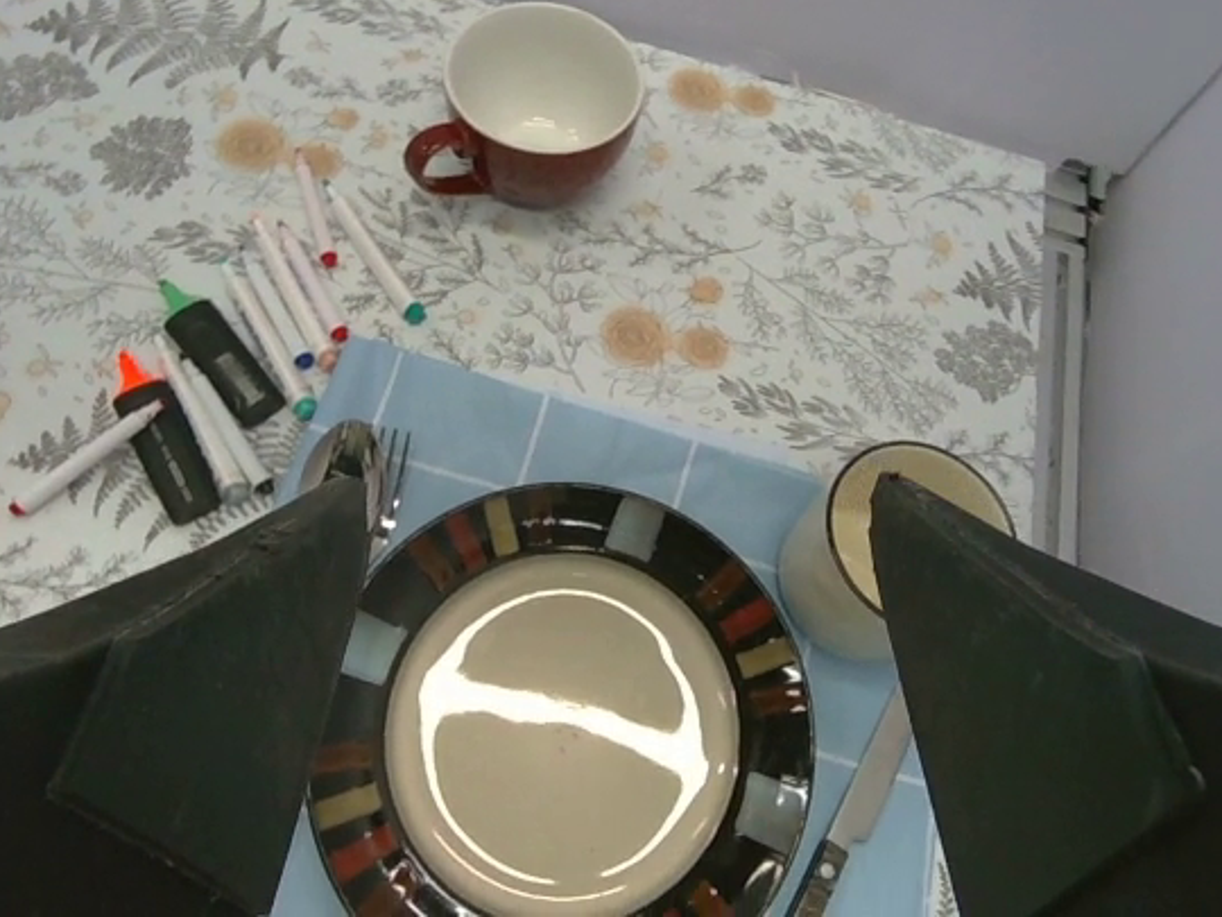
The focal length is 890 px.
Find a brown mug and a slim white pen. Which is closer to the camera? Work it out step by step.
Brown mug: at (544, 80), depth: about 53.2 cm
Slim white pen: at (91, 453), depth: about 42.0 cm
Compare the depths: 42.0 < 53.2
Closer: slim white pen
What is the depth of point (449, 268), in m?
0.517
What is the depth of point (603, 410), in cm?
47.7
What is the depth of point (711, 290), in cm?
53.6
